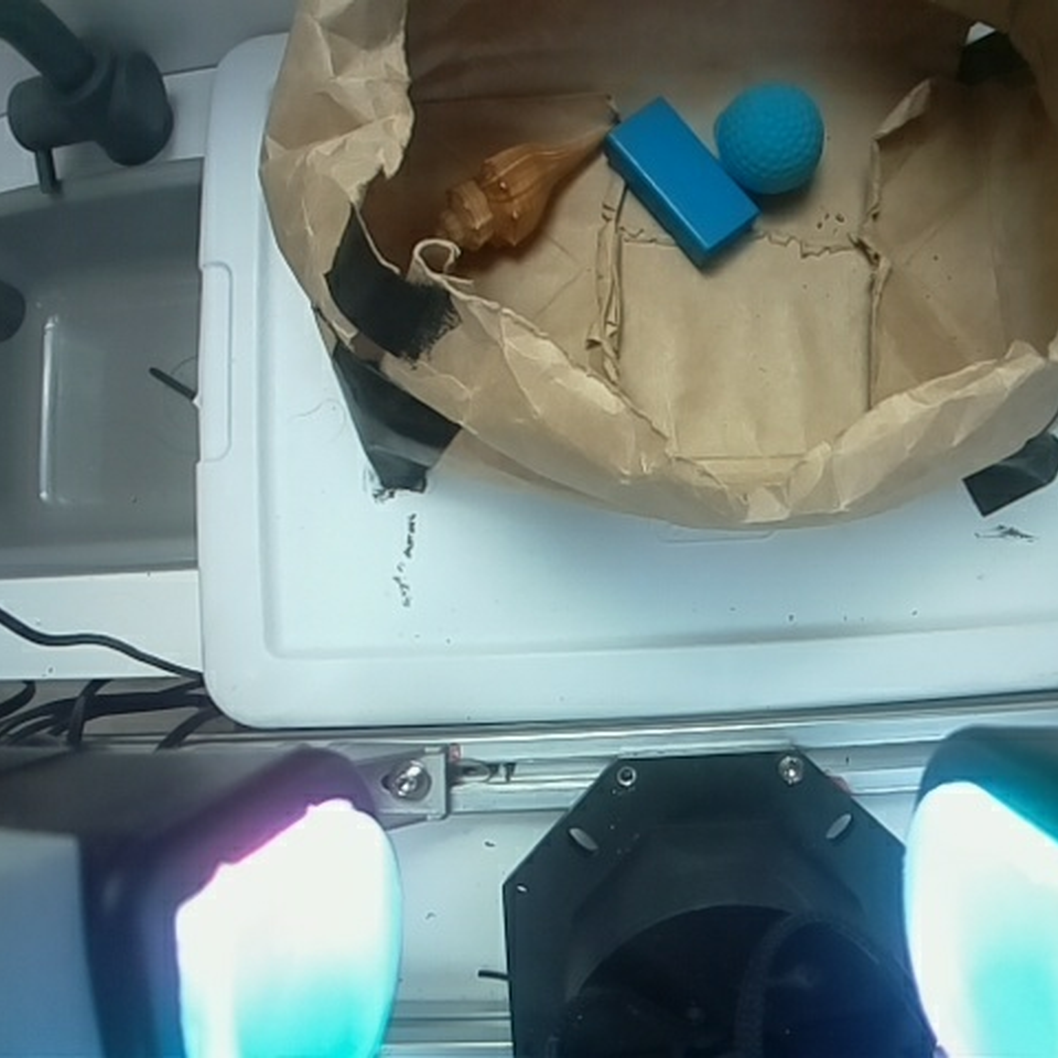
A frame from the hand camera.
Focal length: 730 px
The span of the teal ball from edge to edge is 4.0 cm.
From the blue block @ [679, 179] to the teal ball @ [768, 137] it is 3.6 cm.
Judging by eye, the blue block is 27.4 cm from the camera.
